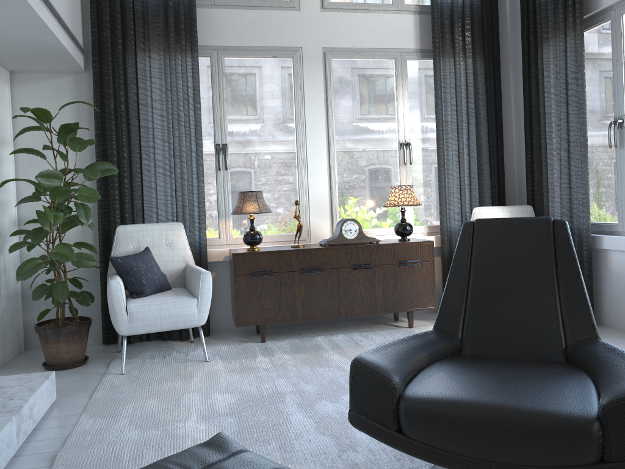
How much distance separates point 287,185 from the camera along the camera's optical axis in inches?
161

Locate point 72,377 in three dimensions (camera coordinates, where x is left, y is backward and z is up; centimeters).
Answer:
(134, -302, -92)

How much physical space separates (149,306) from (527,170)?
292 centimetres

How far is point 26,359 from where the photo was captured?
3.43 metres

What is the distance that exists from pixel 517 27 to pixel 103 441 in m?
4.16

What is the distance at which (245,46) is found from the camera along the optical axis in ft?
13.1

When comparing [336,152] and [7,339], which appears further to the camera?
[336,152]

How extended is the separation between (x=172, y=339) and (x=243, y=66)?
2.02m

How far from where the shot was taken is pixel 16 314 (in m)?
3.57

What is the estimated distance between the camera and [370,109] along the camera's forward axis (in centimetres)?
421

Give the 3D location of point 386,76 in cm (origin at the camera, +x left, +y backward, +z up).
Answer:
(-58, -424, 107)

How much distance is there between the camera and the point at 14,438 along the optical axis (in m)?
2.04

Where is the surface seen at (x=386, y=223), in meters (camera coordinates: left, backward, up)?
(-0.58, -4.24, -0.09)

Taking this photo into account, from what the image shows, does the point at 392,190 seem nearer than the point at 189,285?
No

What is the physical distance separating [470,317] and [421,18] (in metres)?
3.02

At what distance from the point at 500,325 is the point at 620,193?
2.10m

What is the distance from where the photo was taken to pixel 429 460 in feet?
4.85

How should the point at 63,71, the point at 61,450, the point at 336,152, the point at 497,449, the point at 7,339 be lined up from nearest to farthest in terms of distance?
the point at 497,449 → the point at 61,450 → the point at 7,339 → the point at 63,71 → the point at 336,152

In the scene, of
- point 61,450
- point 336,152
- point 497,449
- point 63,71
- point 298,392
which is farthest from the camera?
point 336,152

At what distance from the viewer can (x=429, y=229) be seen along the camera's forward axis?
4290mm

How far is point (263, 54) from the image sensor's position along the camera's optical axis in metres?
4.01

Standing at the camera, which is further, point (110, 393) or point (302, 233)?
point (302, 233)

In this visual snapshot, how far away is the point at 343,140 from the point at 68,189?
2.08 meters
